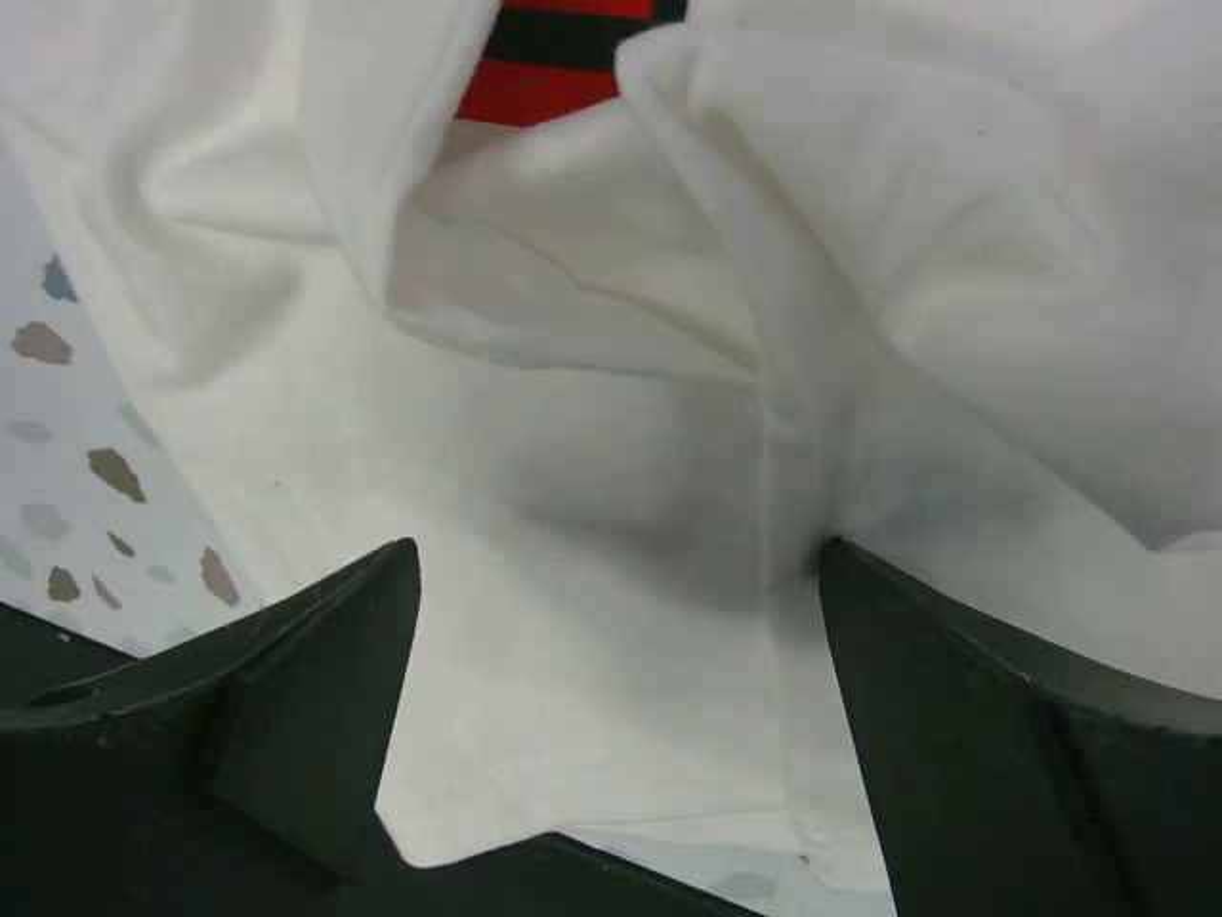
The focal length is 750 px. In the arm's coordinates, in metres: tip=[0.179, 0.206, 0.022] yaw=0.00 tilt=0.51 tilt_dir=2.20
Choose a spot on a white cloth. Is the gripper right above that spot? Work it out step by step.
White cloth: pixel (881, 253)
Spot straight below the gripper: (640, 526)
Offset right in the picture ~ 0.041 m
Offset up in the picture ~ 0.060 m
Picture right, in the arm's axes = (cos(yaw), sin(yaw)) = (cos(0.00), sin(0.00)) = (1.000, 0.000)
Picture up, in the arm's axes = (-sin(yaw), cos(yaw)) = (0.000, 1.000)
Move = offset right * picture right + offset up * picture up = 0.041 * (1.000, 0.000) + 0.060 * (0.000, 1.000) = (0.041, 0.060) m
Target = tip + move = (0.179, 0.206) + (0.041, 0.060) = (0.220, 0.266) m
Distance to move = sqrt(0.041**2 + 0.060**2) = 0.073 m
Lined up (within 0.02 m)? 0.073 >= 0.02, so no
